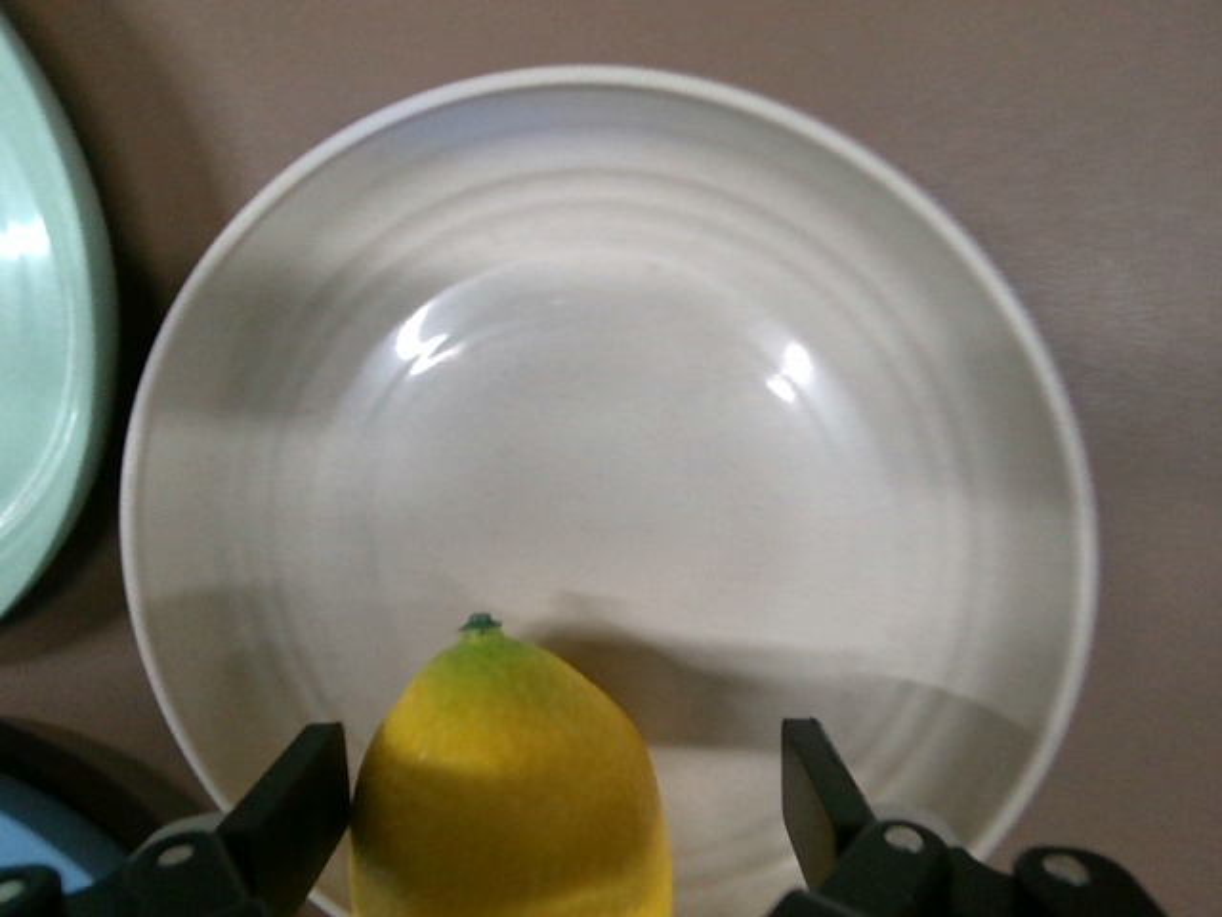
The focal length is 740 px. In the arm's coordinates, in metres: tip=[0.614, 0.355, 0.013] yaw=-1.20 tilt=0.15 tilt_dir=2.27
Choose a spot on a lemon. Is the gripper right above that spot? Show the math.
Lemon: at (506, 801)
Spot straight below the gripper: (567, 730)
Error right in the picture ≈ -0.002 m
Error up in the picture ≈ 0.008 m, ignoring height (the point only appears below the landing spot because of the viewpoint)
Picture right, in the arm's axes = (cos(yaw), sin(yaw)) = (cos(-1.20), sin(-1.20)) = (0.362, -0.932)
Picture up, in the arm's axes = (-sin(yaw), cos(yaw)) = (0.932, 0.362)
Move = error right × picture right + error up × picture up = -0.002 × (0.362, -0.932) + 0.008 × (0.932, 0.362) = (0.007, 0.005) m
New position = tip + move = (0.614, 0.355) + (0.007, 0.005) = (0.621, 0.360) m
Length of the move = √(0.007² + 0.005²) = 0.009 m
Lined up (within 0.02 m)? 0.009 < 0.02, so yes
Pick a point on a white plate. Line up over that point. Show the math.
White plate: at (604, 358)
Spot straight below the gripper: (567, 730)
Error right in the picture ≈ 0.008 m
Error up in the picture ≈ 0.082 m
Picture right, in the arm's axes = (cos(yaw), sin(yaw)) = (cos(-1.20), sin(-1.20)) = (0.362, -0.932)
Picture up, in the arm's axes = (-sin(yaw), cos(yaw)) = (0.932, 0.362)
Move = error right × picture right + error up × picture up = 0.008 × (0.362, -0.932) + 0.082 × (0.932, 0.362) = (0.079, 0.022) m
New position = tip + move = (0.614, 0.355) + (0.079, 0.022) = (0.693, 0.377) m
Length of the move = √(0.079² + 0.022²) = 0.082 m
Lined up to begin with (within 0.02 m)? 0.082 ≥ 0.02, so no
